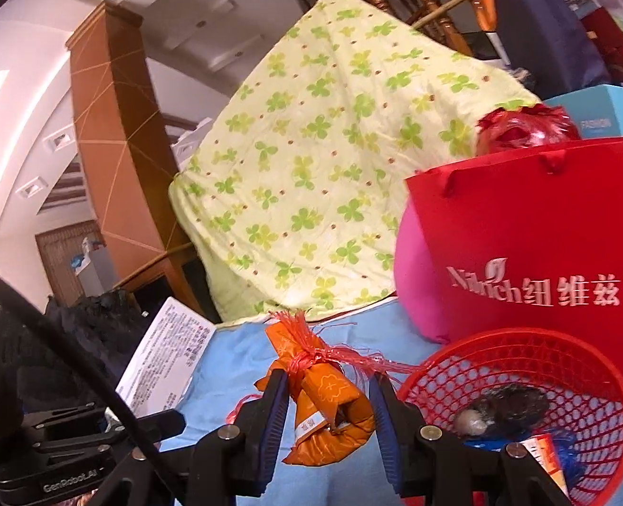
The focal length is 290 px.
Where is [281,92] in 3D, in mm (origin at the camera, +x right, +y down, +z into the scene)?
(-135, -713, 1142)

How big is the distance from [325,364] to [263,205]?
114.2 cm

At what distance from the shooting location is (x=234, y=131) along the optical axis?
1224 mm

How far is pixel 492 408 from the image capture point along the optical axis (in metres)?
0.237

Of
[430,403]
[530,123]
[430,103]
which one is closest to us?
[430,403]

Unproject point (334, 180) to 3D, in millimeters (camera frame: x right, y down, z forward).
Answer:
(88, -290, 1133)

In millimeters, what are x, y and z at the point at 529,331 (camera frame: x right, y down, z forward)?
(240, 76, 247)

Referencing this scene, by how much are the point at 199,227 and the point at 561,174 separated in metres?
1.259

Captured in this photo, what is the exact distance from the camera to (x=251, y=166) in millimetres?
1215

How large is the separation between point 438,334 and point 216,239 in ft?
3.196

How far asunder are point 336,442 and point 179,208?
4.523ft

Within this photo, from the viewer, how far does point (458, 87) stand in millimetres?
563

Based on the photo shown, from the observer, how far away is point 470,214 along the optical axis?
0.988 ft

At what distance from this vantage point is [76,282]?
347.6 cm

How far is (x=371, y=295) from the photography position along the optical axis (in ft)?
3.195

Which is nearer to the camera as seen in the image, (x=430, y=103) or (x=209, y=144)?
(x=430, y=103)

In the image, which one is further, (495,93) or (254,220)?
(254,220)

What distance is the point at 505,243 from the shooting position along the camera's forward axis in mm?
273

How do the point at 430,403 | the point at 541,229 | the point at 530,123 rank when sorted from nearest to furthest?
the point at 541,229, the point at 430,403, the point at 530,123

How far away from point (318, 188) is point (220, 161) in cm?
48.5

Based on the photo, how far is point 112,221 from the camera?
3.899 feet

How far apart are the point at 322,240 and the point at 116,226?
99.5 centimetres

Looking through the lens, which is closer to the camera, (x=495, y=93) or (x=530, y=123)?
(x=530, y=123)
